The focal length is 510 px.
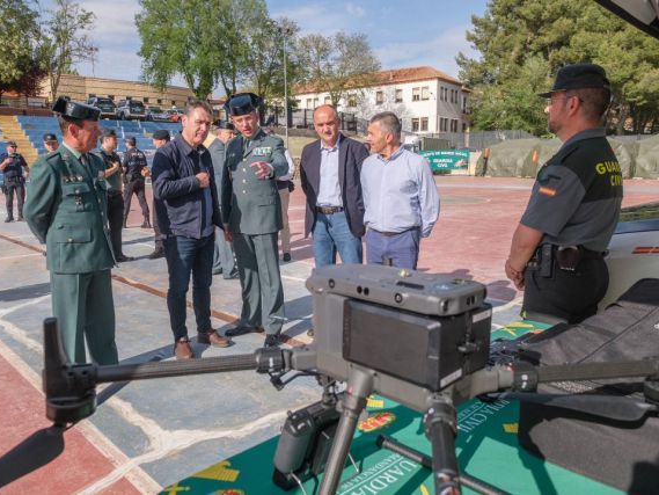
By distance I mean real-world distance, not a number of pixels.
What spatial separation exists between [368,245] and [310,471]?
2.57 m

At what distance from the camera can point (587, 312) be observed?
2842mm

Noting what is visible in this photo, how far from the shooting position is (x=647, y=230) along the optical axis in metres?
3.32

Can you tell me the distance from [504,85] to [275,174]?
1873 inches

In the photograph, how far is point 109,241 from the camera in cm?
344

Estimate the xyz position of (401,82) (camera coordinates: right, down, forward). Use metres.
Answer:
(9.35, -21.48, 66.18)

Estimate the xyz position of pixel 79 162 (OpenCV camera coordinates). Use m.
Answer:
(-1.64, -0.55, 3.27)

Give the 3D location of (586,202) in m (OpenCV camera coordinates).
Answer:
(1.28, -0.23, 2.55)

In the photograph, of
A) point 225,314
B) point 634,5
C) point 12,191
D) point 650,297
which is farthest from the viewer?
point 12,191

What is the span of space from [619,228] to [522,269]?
3.96 ft

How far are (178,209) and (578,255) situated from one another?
286 centimetres

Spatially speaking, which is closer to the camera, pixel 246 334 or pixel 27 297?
pixel 246 334

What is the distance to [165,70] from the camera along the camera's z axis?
2169 inches

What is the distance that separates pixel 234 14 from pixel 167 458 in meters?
59.7

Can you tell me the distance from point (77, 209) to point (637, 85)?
42721 millimetres

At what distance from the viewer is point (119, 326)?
491cm

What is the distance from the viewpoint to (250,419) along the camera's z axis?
122 inches

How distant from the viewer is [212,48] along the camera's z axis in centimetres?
5410

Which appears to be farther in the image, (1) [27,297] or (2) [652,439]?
(1) [27,297]

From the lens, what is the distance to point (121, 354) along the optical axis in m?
4.22

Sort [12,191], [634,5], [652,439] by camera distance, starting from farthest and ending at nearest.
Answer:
[12,191]
[634,5]
[652,439]

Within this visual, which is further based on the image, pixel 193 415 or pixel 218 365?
pixel 193 415

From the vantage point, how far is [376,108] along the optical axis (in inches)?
2630
